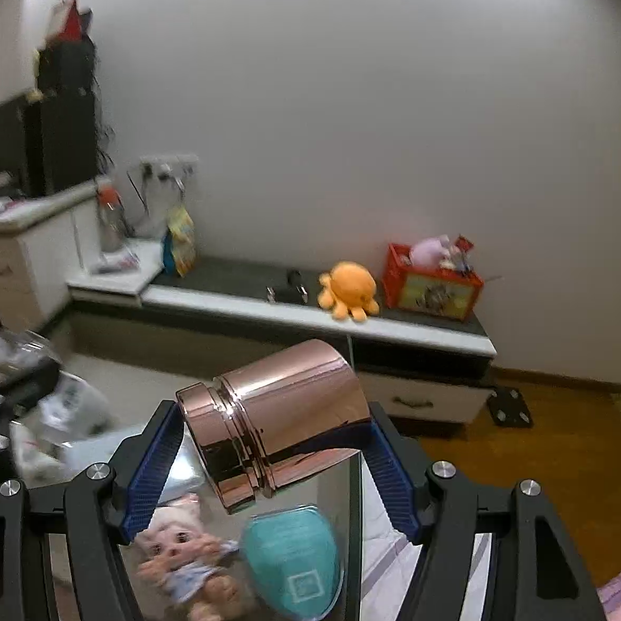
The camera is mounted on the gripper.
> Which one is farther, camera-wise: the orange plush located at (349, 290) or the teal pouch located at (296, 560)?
The orange plush
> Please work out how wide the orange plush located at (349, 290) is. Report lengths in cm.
~17.1 cm
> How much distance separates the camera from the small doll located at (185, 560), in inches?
~5.0 in
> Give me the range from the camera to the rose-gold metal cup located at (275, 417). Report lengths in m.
~0.090 m
